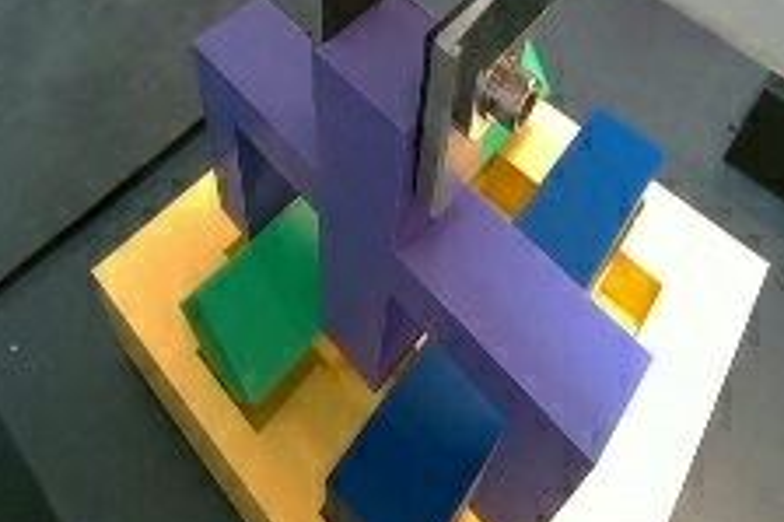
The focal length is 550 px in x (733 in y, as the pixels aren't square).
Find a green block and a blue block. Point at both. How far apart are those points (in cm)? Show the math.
Green block: at (260, 313), depth ≈ 20.8 cm
Blue block: at (428, 453), depth ≈ 18.3 cm
Difference across the image ≈ 6.9 cm
Depth difference = 20.8 - 18.3 = 2.5 cm
Straight-line distance = √(difference across the image² + depth difference²) = √(6.9² + 2.5²) = 7.3 cm
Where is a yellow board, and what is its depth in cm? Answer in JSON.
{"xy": [166, 313], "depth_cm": 23.8}
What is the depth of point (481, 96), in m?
0.114
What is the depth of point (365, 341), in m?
0.187
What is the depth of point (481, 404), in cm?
19.3
